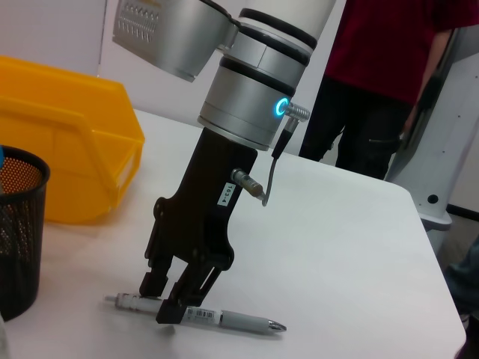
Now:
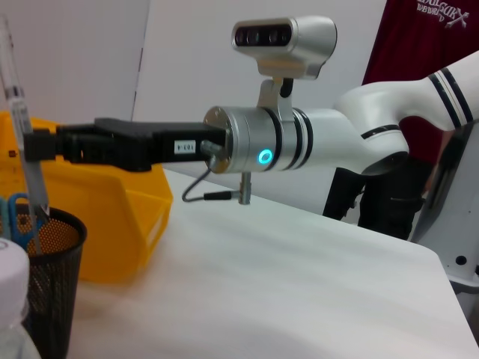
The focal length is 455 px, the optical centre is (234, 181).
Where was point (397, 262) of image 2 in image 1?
[369, 200]
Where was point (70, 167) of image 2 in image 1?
[32, 105]
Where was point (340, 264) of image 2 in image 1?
[313, 203]
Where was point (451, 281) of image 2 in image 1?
[422, 219]
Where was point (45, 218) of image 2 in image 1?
[4, 158]
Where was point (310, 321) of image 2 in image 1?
[282, 258]
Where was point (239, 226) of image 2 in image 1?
hidden
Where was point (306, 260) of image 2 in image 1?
[280, 200]
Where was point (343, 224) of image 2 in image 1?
[318, 164]
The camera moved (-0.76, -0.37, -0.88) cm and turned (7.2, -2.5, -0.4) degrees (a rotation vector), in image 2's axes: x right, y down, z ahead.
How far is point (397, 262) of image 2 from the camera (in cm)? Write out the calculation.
Match in image 1: (369, 200)
Lens distortion: small
With the camera's turn undone = (369, 200) rotated by (-7.2, 2.5, 0.4) degrees = (393, 260)
Parallax in x = 393 - 397 = -4 px, too small to triangulate
Estimated depth ≈ 69.6 cm
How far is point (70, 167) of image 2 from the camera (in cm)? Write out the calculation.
Match in image 1: (32, 105)
Lens distortion: small
With the camera's turn undone = (32, 105) rotated by (-7.2, 2.5, 0.4) degrees = (58, 162)
Parallax in x = 58 - 70 = -12 px
Pixels from centre = 58 - 234 = -176 px
Depth = (focal length × move right - pixels from centre × move ahead) / parallax = (455 × (-0.76) - (-176) × (-0.88)) / (-12) = (-345.8 - 154.88) / (-12) = -500.68 / (-12) = 41.7 cm
